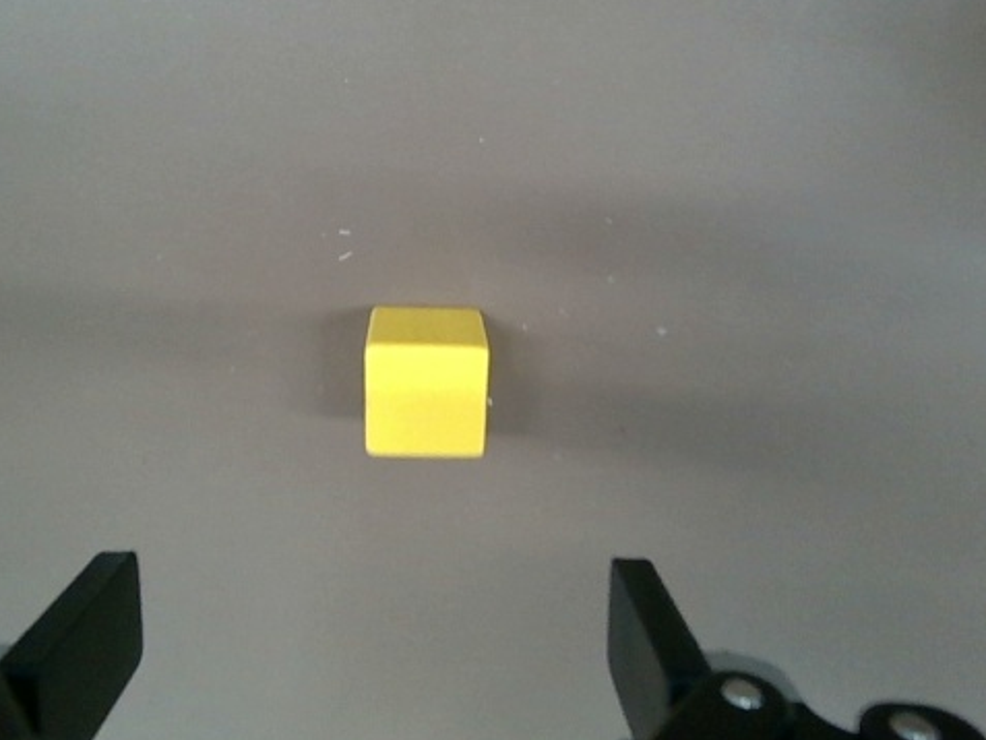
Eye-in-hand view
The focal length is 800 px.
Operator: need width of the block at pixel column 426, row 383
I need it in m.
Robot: 0.050 meters
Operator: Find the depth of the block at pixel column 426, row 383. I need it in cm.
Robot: 32.2 centimeters
